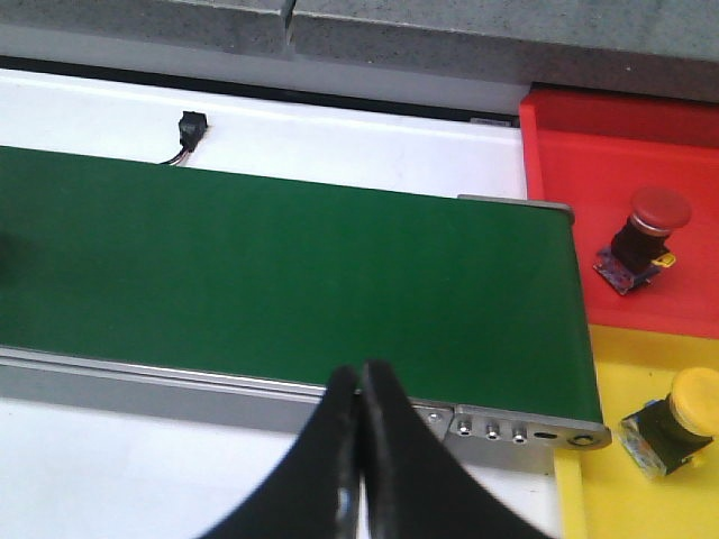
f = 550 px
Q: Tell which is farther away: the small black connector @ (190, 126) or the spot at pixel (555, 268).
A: The farther one is the small black connector @ (190, 126).
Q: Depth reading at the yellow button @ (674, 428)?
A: Roughly 0.300 m from the viewpoint.
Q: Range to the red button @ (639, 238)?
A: 0.378 m or so.
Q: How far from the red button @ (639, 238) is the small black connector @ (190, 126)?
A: Around 0.374 m.
